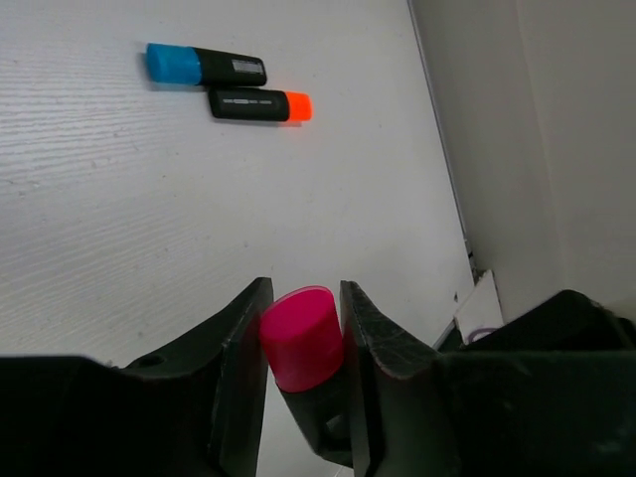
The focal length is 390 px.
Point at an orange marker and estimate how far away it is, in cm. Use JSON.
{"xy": [231, 103], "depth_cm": 30.3}
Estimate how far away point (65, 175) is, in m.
0.223
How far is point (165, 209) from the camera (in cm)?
26.8
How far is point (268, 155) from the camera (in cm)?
34.6
